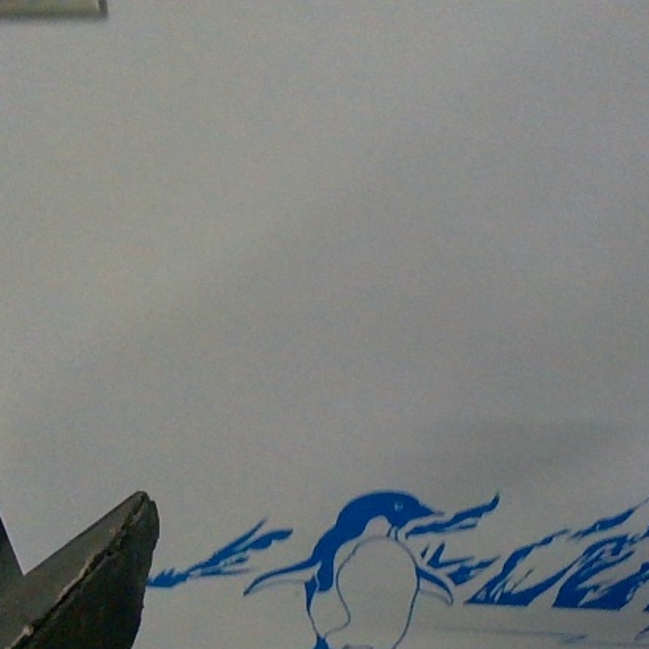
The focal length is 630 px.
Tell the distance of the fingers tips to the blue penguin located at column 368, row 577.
Measured from the fingertips, the blue penguin located at column 368, row 577 is 0.217m away.
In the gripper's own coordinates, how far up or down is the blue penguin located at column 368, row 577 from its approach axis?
The up/down move of the end effector in its own frame that lines it up with the blue penguin located at column 368, row 577 is 0.164m down.
